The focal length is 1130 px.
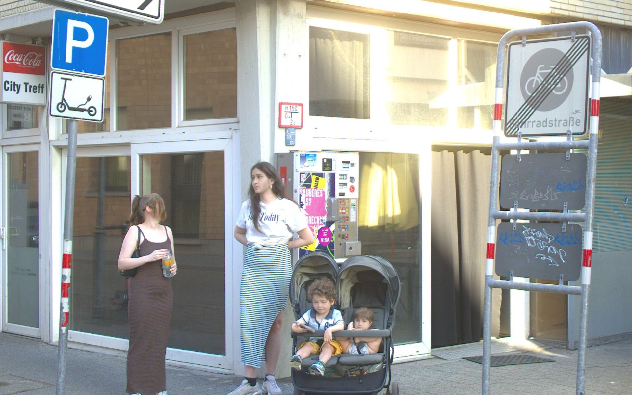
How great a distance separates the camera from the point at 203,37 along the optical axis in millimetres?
9838

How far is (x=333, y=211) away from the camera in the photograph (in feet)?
29.2

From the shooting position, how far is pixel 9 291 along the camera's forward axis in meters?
12.1

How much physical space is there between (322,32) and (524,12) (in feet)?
6.99

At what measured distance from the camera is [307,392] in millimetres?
7429

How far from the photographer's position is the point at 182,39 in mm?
10005

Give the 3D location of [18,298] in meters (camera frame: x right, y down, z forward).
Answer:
(-3.17, 1.12, 12.08)

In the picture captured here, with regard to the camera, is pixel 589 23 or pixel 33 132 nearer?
pixel 589 23

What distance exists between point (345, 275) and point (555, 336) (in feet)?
13.4

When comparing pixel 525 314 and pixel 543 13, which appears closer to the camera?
pixel 543 13

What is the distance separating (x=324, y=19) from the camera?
371 inches

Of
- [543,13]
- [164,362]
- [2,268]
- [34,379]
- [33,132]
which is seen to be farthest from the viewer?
[33,132]

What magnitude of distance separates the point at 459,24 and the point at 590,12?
1683 mm

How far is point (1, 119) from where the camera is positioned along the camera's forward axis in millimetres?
12127

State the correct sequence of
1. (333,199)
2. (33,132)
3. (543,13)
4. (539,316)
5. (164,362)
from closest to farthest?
1. (164,362)
2. (333,199)
3. (543,13)
4. (539,316)
5. (33,132)

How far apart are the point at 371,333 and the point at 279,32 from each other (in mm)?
2651

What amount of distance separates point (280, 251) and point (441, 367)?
95.8 inches

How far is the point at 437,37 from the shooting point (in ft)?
33.9

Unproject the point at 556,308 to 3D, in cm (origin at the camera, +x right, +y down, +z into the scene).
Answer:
(240, 114, 1117)

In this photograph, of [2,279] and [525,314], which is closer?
[525,314]

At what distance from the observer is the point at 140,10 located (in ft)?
26.3

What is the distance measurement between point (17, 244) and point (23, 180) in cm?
68

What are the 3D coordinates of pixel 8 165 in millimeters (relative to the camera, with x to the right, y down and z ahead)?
(-3271, -301, 12087)
